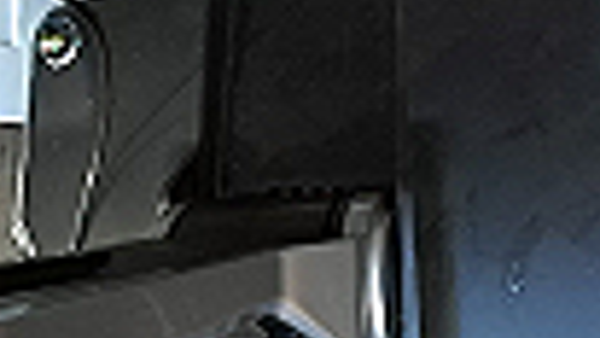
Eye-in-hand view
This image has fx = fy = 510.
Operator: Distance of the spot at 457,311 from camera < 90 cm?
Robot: Yes
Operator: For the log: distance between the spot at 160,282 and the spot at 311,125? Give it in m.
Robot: roughly 0.323 m
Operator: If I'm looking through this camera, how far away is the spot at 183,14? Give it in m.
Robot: It's about 0.516 m away.
